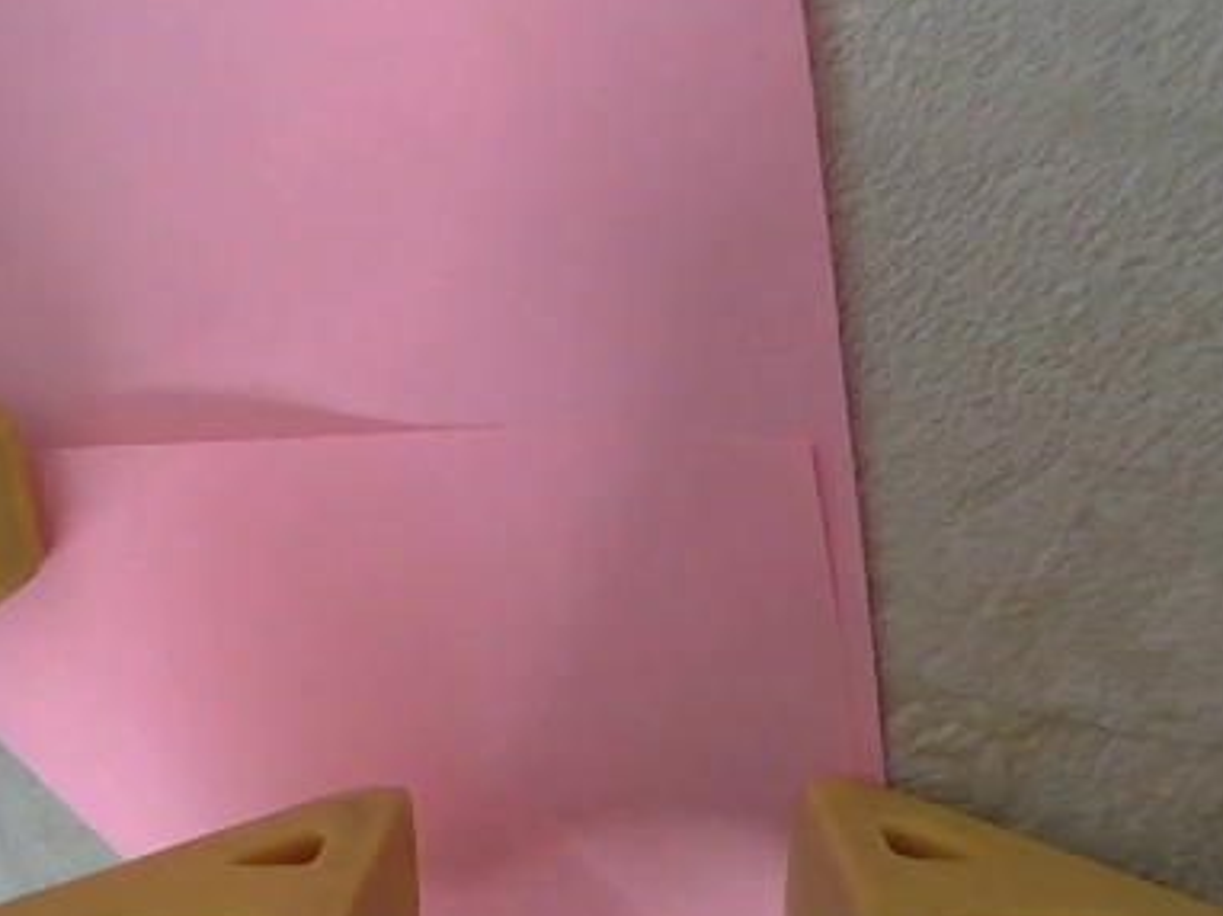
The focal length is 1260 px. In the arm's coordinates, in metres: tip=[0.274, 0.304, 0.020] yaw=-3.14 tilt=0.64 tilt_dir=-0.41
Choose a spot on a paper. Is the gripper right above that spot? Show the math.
Paper: pixel (555, 632)
Where the gripper would land: (646, 810)
Gap right in the picture ≈ -0.008 m
Gap up in the picture ≈ 0.013 m
Picture right, in the arm's axes = (cos(yaw), sin(yaw)) = (cos(-3.14), sin(-3.14)) = (-1.000, -0.002)
Picture up, in the arm's axes = (-sin(yaw), cos(yaw)) = (0.002, -1.000)
Move = gap right * picture right + gap up * picture up = -0.008 * (-1.000, -0.002) + 0.013 * (0.002, -1.000) = (0.008, -0.013) m
Target = tip + move = (0.274, 0.304) + (0.008, -0.013) = (0.282, 0.291) m
Length of the move = sqrt(0.008^2 + (-0.013)^2) = 0.015 m
Lined up (within 0.02 m)? 0.015 < 0.02, so yes
